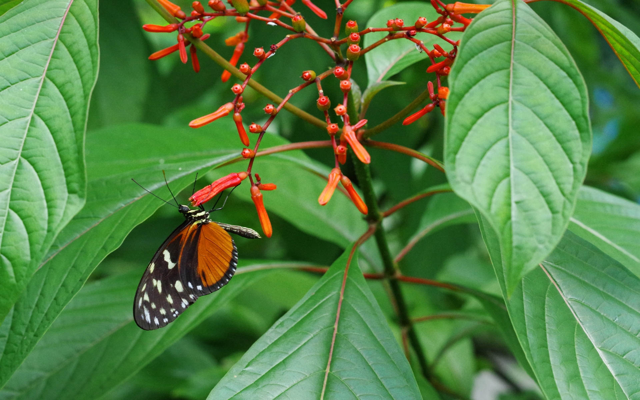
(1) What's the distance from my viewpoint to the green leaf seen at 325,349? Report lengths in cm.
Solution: 20.7 cm
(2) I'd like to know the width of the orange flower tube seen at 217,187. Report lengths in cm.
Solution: 0.4 cm
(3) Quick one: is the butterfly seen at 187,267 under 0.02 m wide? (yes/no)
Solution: no
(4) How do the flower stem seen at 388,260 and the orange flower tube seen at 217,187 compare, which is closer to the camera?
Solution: the orange flower tube
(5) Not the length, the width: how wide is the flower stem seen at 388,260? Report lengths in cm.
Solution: 0.4 cm
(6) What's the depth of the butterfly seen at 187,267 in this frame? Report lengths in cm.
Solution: 24.7 cm
